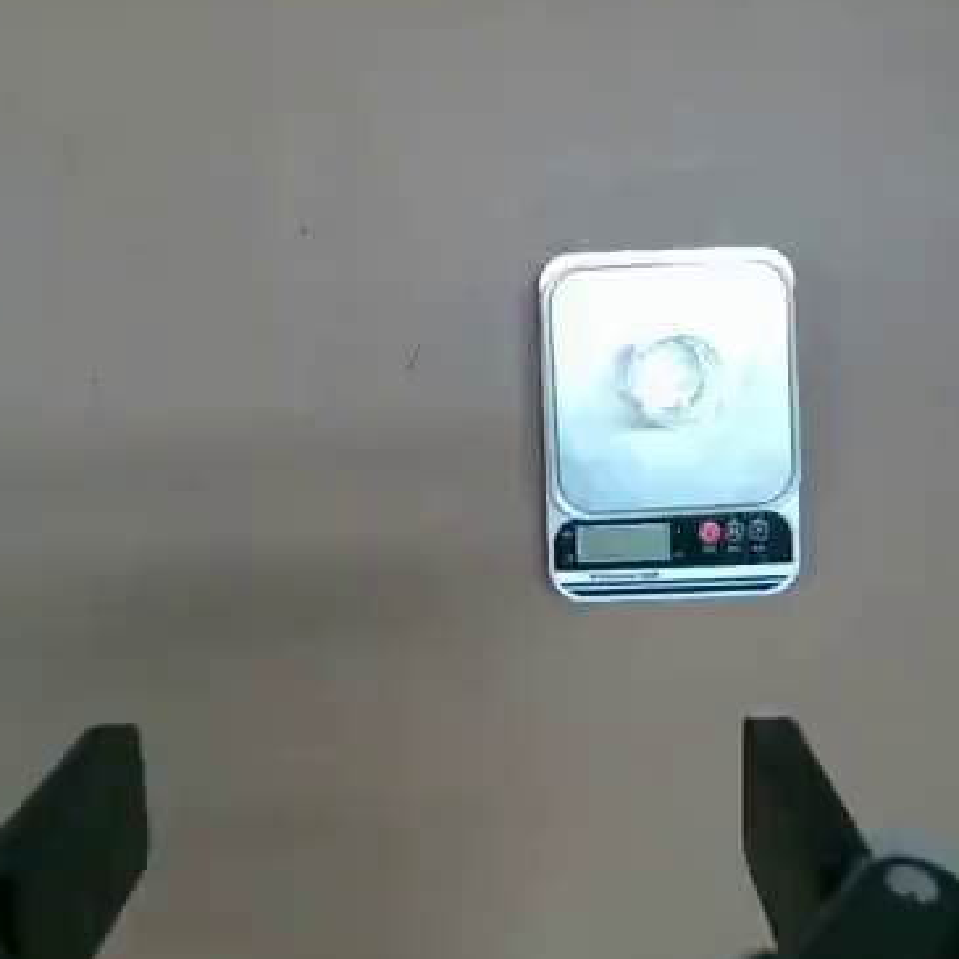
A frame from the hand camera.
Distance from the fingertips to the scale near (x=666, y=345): 43.2cm.
